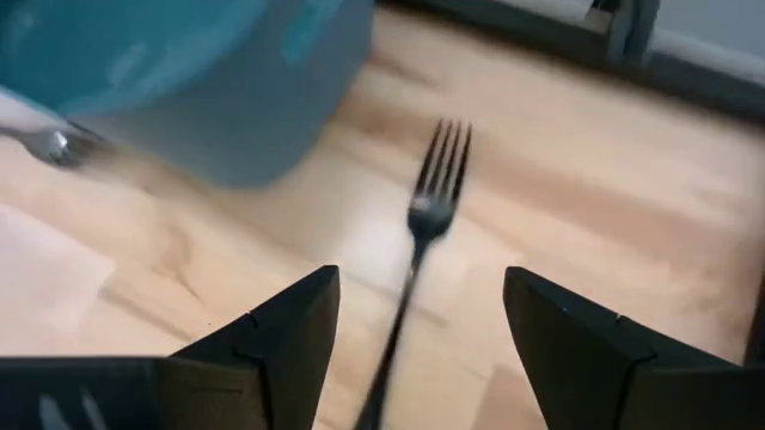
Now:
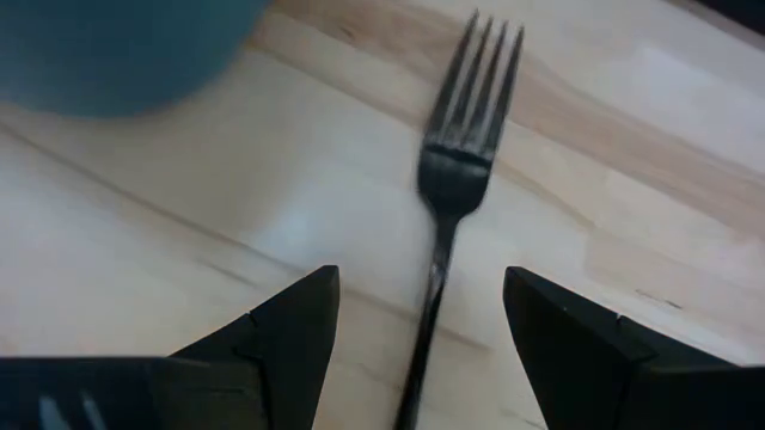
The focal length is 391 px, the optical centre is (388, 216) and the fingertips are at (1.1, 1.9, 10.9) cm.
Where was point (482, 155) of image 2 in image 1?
[449, 202]
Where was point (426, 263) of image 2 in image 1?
[407, 267]
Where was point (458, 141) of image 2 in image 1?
[434, 194]
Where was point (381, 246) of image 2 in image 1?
[382, 256]
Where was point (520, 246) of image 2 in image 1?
[471, 258]
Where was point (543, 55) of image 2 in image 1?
[502, 135]
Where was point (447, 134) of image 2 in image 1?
[428, 190]
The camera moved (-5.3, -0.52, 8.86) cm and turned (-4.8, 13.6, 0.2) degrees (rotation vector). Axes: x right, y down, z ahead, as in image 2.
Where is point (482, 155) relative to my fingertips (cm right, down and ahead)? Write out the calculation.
In image 1: (449, 202)
Lens distortion: small
Without the rotation = (449, 202) rotated by (4.8, -13.6, -0.2) degrees = (356, 169)
Parallax in x = 356 - 482 = -126 px
Pixels from centre = 356 - 388 = -32 px
Depth = (focal length * move right - pixels from centre * move ahead) / parallax = (391 * (-5.3) - (-32) * 8.86) / (-126) = (-2072.3 - (-283.52)) / (-126) = -1788.78 / (-126) = 14.2 cm
Right of the camera = (x - centre x) * depth / focal length = (482 - 388) * 14.2 / 391 = 3.4 cm
Down from the camera = (y - centre y) * depth / focal length = (155 - 216) * 14.2 / 391 = -2.2 cm
Offset = (right, down, depth) - fingertips = (3.4, -2.2, 14.2) - (1.1, 1.9, 10.9) = (2.3, -4.1, 3.3) cm
Is that point where the fingertips would close? no
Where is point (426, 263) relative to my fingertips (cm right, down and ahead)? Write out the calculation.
In image 1: (407, 267)
Lens distortion: small
Without the rotation = (407, 267) rotated by (4.8, -13.6, -0.2) degrees = (314, 234)
Parallax in x = 314 - 426 = -112 px
Pixels from centre = 314 - 388 = -74 px
Depth = (focal length * move right - pixels from centre * move ahead) / parallax = (391 * (-5.3) - (-74) * 8.86) / (-112) = (-2072.3 - (-655.64)) / (-112) = -1416.66 / (-112) = 12.6 cm
Right of the camera = (x - centre x) * depth / focal length = (426 - 388) * 12.6 / 391 = 1.2 cm
Down from the camera = (y - centre y) * depth / focal length = (263 - 216) * 12.6 / 391 = 1.5 cm
Offset = (right, down, depth) - fingertips = (1.2, 1.5, 12.6) - (1.1, 1.9, 10.9) = (0.1, -0.4, 1.7) cm
Is that point where the fingertips would close? no
